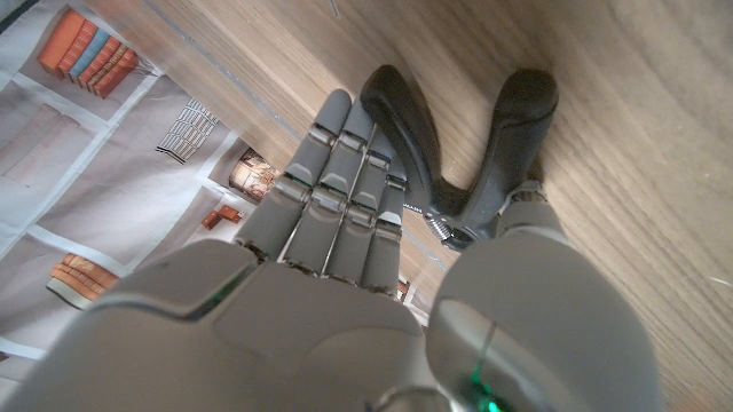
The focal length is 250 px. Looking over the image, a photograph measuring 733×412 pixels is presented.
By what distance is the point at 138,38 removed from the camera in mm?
424

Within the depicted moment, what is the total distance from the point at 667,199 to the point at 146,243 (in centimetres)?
67.1

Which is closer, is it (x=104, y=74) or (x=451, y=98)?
(x=451, y=98)

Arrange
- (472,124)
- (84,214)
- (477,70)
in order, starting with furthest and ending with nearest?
(84,214) > (472,124) > (477,70)

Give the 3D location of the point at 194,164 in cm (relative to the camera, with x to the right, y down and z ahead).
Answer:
(-36.3, -9.6, 52.1)

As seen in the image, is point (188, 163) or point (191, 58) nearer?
point (191, 58)

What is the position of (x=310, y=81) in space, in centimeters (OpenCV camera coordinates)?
(-4.7, -9.5, 19.7)

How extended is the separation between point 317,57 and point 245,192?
0.44 meters

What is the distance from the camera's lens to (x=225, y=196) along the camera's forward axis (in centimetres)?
53.0

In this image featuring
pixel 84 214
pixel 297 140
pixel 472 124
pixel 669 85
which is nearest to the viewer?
pixel 669 85

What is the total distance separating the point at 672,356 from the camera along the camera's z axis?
180mm

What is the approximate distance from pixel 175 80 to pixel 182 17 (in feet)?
1.04

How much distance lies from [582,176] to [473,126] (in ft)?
0.17

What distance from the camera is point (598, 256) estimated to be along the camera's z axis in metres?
0.15

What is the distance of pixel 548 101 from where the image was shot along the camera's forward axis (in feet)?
0.29

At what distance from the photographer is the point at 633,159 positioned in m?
0.10

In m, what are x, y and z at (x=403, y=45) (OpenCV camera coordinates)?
(0.015, -0.074, 0.120)

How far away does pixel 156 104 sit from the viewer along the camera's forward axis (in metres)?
0.52

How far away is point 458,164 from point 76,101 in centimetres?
71.5

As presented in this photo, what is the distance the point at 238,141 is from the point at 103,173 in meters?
0.24

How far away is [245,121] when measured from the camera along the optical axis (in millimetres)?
410

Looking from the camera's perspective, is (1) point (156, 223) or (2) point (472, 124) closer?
(2) point (472, 124)

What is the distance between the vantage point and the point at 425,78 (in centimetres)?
12.7
